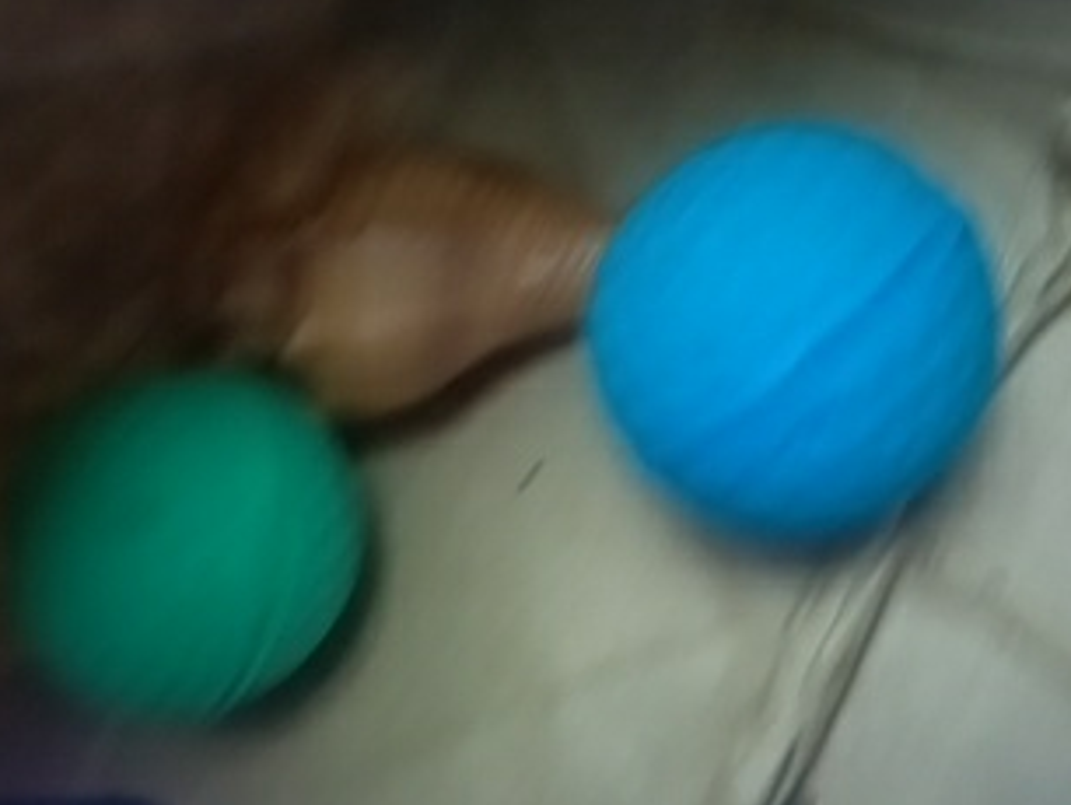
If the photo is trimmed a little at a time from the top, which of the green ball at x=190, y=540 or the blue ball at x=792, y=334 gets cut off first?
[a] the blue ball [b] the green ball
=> [a] the blue ball
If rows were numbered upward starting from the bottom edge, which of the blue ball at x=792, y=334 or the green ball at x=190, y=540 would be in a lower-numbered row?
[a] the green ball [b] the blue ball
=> [a] the green ball
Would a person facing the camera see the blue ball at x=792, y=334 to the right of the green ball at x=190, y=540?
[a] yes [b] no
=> [b] no
